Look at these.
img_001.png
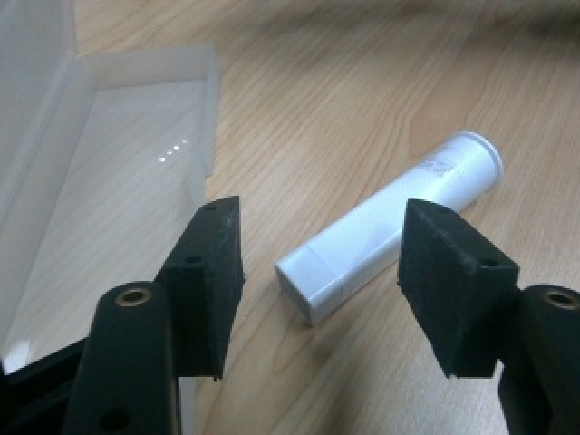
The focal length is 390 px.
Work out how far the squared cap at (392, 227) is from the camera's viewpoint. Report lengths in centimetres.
13.3

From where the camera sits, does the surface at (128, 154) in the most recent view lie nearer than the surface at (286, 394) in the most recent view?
no

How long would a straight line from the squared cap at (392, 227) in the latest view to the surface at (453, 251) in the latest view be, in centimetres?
5.7

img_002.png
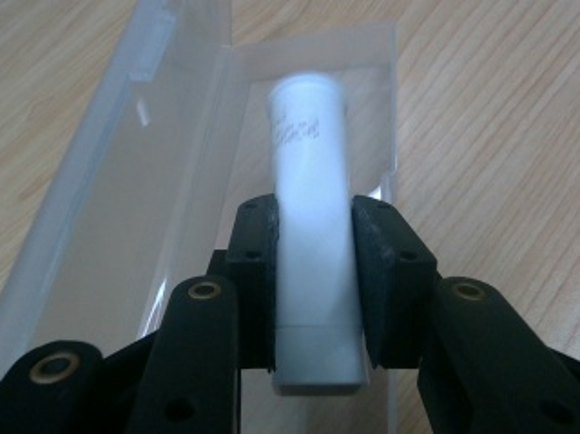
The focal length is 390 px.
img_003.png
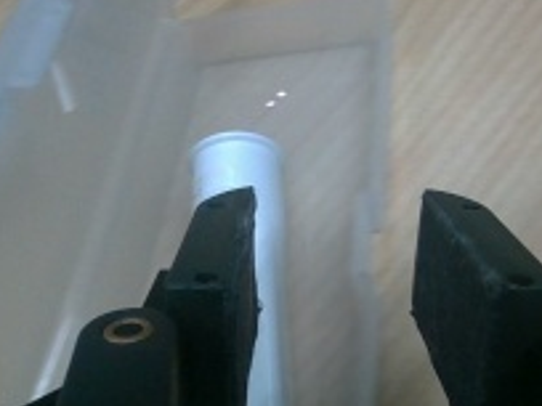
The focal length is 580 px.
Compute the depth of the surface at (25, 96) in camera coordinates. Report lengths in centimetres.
9.2

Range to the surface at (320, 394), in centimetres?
13.7

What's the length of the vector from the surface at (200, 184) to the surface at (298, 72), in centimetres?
5.7

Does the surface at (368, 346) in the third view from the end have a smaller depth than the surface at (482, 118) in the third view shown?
yes

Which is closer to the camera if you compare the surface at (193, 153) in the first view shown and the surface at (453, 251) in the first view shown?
surface at (453, 251) in the first view shown

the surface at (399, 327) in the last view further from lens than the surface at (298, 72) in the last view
no

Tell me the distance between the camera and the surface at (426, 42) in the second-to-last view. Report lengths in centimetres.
17.6

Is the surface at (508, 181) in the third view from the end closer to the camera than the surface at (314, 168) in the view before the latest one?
no

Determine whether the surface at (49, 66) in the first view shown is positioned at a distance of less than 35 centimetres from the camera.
yes

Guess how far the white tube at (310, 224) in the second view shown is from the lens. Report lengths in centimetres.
9.6

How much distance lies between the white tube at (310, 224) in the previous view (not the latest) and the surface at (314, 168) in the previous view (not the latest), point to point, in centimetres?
1.5

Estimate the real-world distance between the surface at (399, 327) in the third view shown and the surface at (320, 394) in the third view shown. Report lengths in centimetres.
2.5

